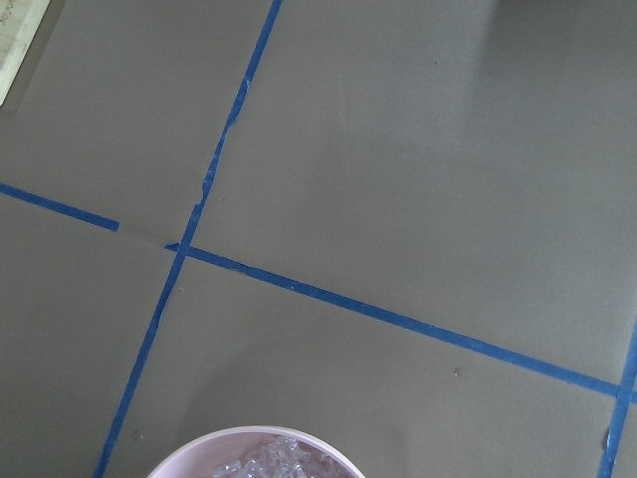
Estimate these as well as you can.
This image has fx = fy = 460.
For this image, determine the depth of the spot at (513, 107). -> ~42.5 cm
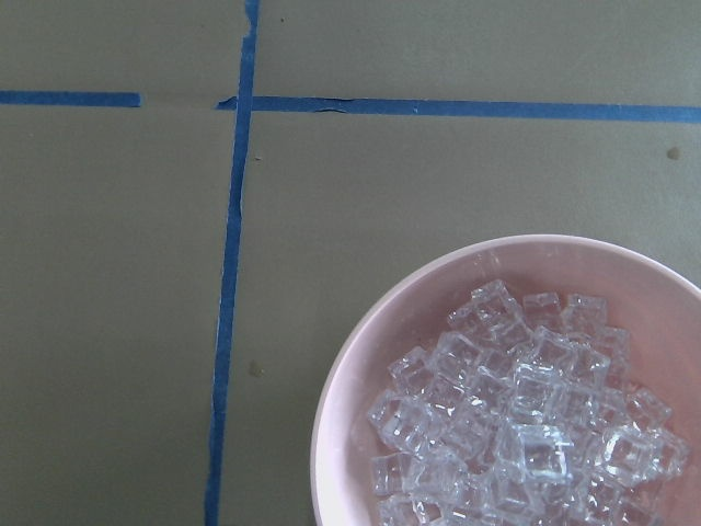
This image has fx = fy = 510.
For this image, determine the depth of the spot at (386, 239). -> ~32.6 cm
